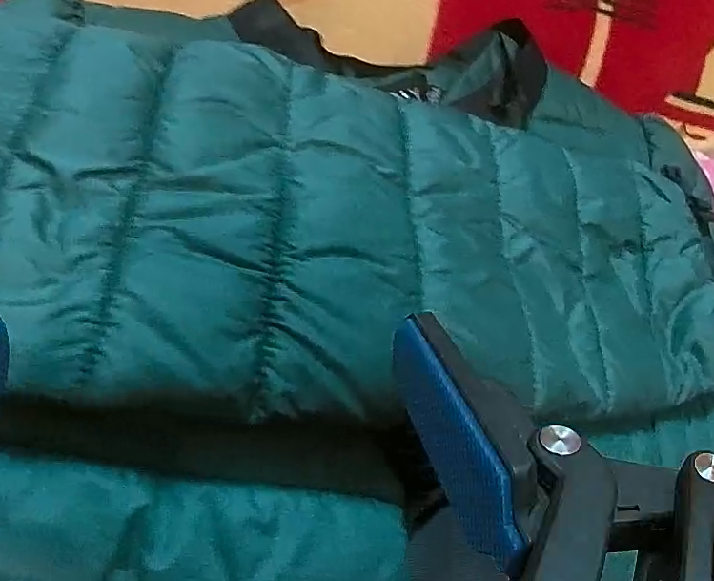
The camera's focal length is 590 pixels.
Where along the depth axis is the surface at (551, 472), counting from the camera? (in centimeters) 8.1 centimeters.
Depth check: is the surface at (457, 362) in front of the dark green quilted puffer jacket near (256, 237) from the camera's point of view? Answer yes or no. Yes.
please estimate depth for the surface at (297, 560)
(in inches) 6.4 inches.
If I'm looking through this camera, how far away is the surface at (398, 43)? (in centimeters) 32.3 centimeters.
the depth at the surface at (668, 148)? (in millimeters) 322 millimeters.
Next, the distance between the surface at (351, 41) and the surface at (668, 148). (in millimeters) 208 millimeters.
